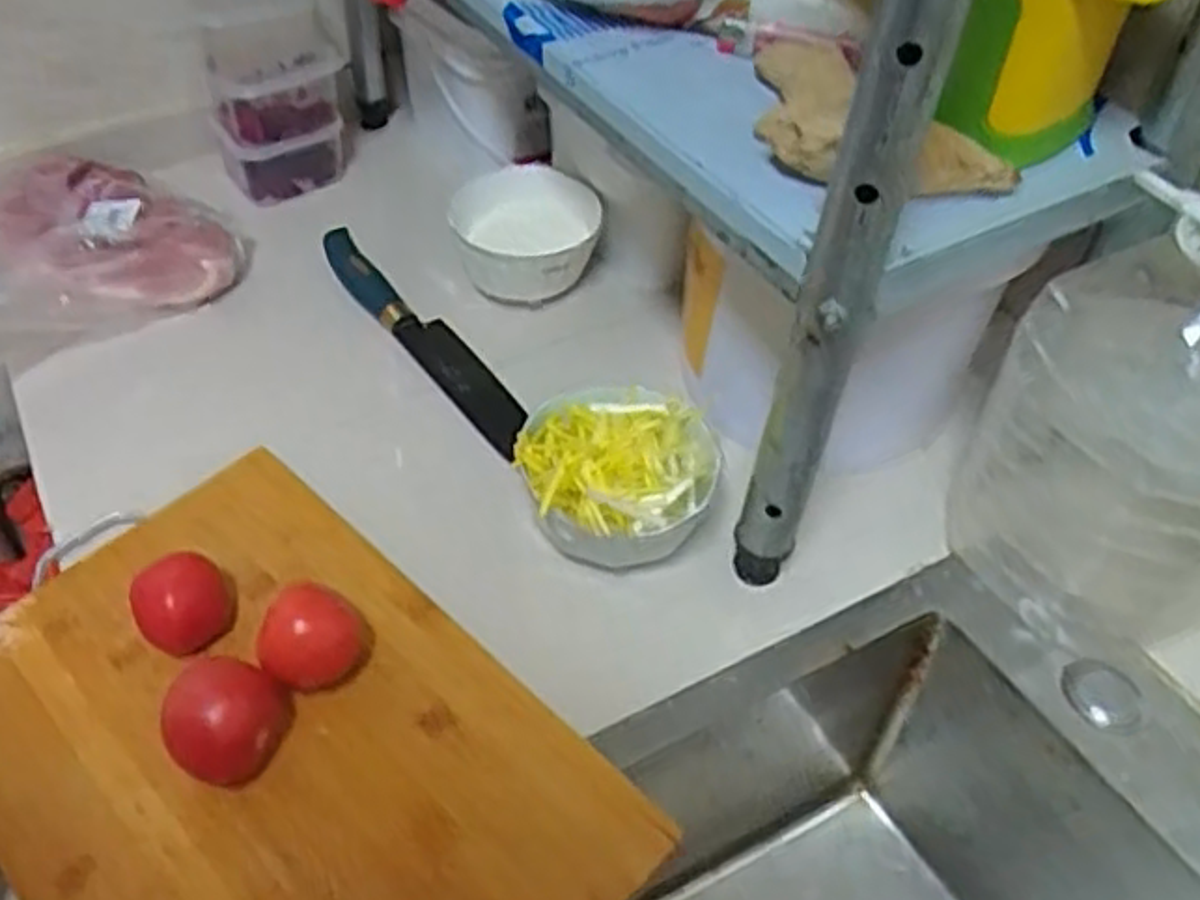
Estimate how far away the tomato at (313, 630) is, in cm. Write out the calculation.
Opposite edges: (255, 637), (371, 637)
Real size ≈ 5.9 cm
Apparent size = 371 - 255 = 116 px
Focal length ≈ 1070 px
Distance = focal length × real size / apparent size = 1070 × 5.9 / 116 = 54.4 cm
